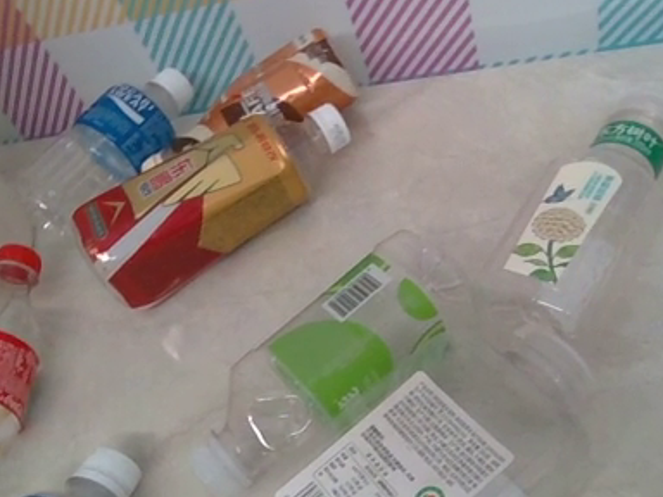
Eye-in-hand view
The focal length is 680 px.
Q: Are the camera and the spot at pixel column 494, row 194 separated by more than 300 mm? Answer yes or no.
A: yes
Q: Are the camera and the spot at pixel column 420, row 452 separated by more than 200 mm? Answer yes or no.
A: yes
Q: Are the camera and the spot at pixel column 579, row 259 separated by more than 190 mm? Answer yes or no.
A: yes
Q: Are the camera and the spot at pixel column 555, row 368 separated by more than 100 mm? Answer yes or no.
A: yes
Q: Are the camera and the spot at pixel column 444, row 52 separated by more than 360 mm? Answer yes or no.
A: yes
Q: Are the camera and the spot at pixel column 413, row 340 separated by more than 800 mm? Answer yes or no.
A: no
